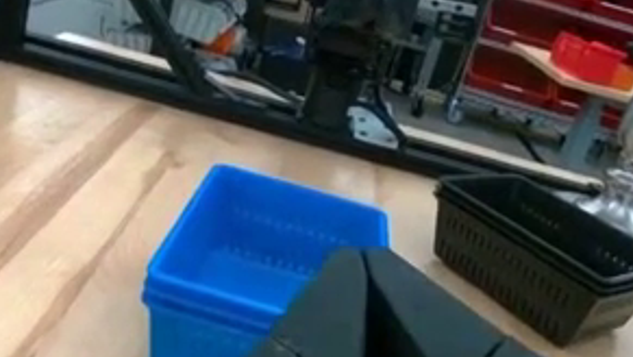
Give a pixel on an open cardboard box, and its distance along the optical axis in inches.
I can't spot any open cardboard box.
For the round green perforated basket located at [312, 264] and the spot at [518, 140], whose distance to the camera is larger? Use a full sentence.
There isn't a round green perforated basket in this view.
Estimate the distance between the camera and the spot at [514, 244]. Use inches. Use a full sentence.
The camera is separated from the spot at [514, 244] by 20 inches.
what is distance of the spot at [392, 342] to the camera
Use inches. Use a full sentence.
Looking through the camera, the spot at [392, 342] is about 3 inches away.
